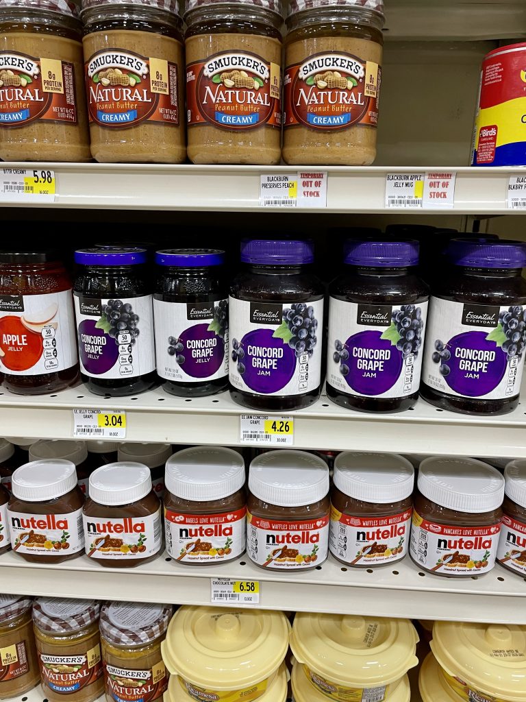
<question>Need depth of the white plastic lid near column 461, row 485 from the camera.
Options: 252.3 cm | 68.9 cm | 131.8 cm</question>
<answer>68.9 cm</answer>
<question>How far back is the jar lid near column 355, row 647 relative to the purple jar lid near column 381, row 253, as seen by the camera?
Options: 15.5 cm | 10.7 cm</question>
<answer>10.7 cm</answer>
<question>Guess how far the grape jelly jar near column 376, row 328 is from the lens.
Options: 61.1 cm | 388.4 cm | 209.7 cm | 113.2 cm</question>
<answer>61.1 cm</answer>
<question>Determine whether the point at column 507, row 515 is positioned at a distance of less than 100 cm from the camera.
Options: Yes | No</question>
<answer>Yes</answer>
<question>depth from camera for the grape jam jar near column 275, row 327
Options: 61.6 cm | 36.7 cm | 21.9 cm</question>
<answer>61.6 cm</answer>
